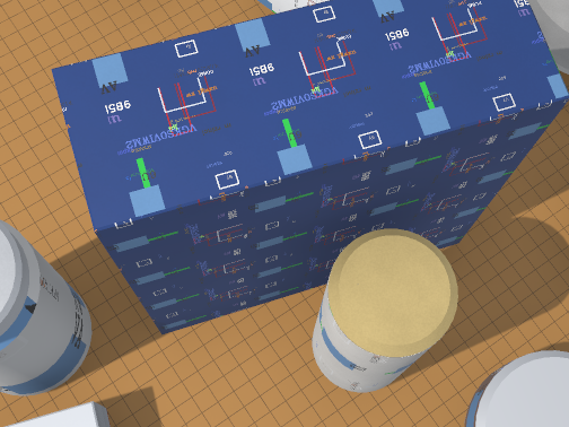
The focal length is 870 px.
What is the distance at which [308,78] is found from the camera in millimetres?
305

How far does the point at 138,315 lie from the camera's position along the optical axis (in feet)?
1.553

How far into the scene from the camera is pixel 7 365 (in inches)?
14.74

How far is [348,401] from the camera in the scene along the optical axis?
1.512ft

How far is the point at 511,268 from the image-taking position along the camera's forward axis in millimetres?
485

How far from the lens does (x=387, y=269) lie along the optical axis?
1.133 feet

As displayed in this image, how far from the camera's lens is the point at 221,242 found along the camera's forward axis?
1.122 feet

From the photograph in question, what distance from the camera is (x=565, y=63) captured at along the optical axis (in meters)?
0.502

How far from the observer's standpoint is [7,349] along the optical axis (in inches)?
14.02
